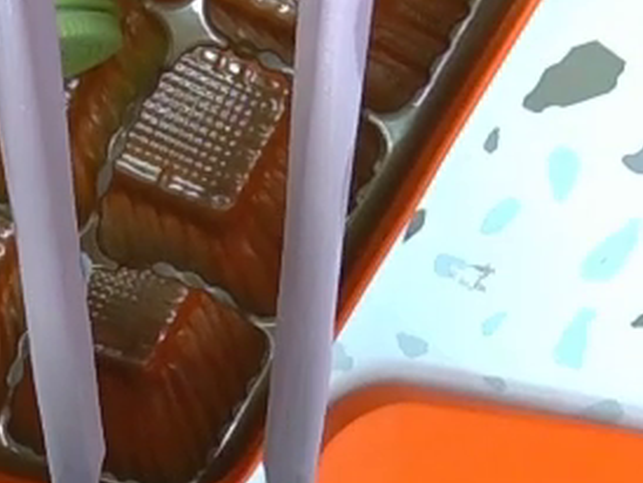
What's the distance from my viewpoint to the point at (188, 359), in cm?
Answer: Approx. 21 cm.
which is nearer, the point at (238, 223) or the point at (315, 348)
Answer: The point at (315, 348).
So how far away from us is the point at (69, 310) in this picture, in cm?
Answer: Approx. 10 cm.
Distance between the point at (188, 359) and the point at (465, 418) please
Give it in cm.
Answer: Approx. 9 cm.
